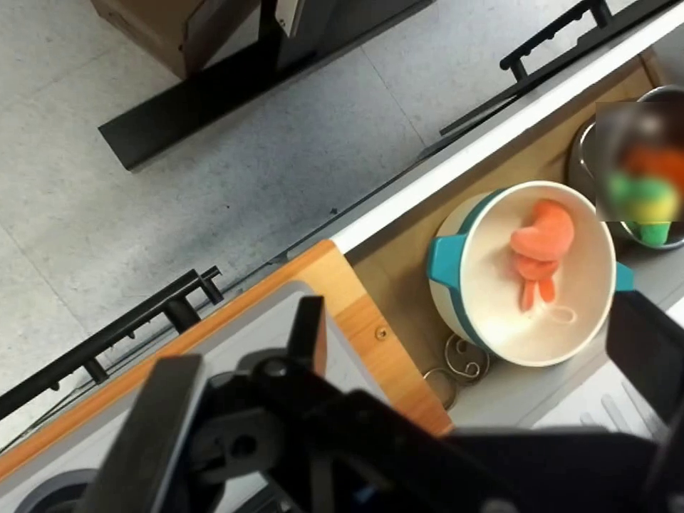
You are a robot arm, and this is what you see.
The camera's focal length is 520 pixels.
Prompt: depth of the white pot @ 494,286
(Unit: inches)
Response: Looks like 15.5 inches.

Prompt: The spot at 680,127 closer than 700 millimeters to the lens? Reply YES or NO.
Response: YES

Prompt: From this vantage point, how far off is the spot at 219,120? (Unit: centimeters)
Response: Roughly 82.8 centimeters.

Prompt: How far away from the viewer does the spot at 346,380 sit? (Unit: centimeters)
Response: Approximately 26.7 centimeters.

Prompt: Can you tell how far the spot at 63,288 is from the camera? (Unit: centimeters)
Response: It's 78.0 centimeters away.

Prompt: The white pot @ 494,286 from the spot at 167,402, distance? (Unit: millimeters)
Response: Approximately 328 millimeters.

